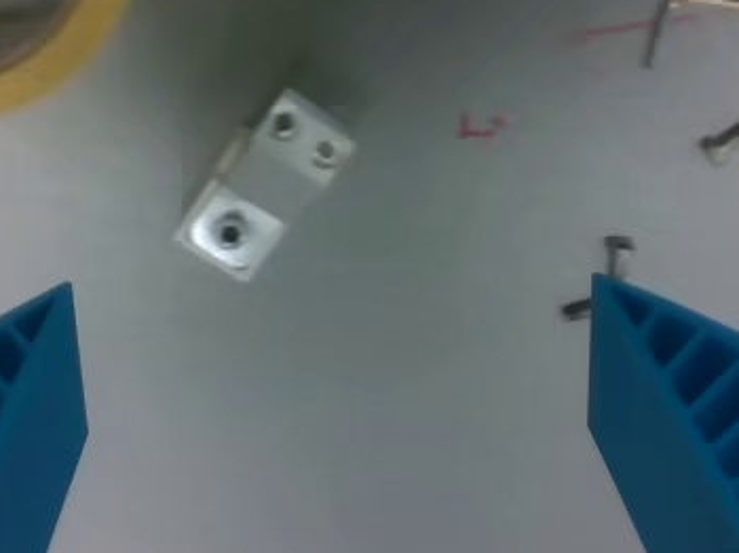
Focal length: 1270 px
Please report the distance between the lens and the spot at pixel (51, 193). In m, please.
Its depth is about 0.334 m.
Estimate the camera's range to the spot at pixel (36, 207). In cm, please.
Approximately 33.6 cm.
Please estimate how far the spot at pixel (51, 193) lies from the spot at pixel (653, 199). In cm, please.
~15.9 cm
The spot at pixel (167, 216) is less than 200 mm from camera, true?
No.
